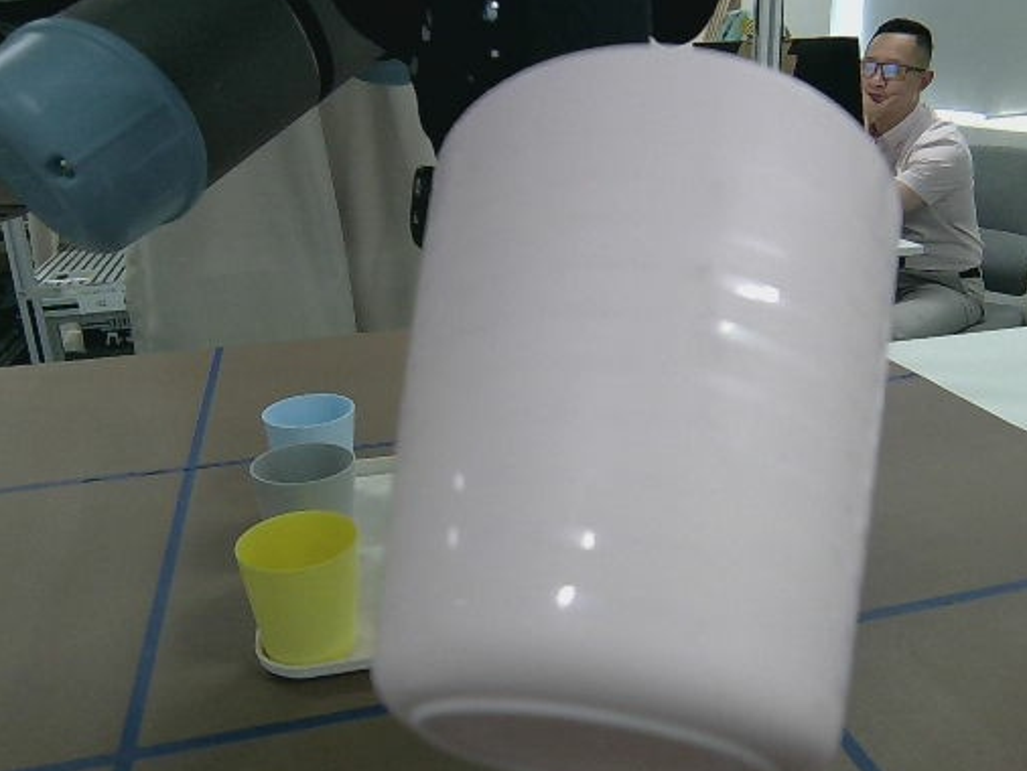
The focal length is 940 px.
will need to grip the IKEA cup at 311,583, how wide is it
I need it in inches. 2.6
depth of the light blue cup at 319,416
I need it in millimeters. 828
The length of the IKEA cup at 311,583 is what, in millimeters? 96
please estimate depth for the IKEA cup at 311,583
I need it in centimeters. 57.1
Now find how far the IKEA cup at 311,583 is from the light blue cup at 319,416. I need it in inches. 10.9
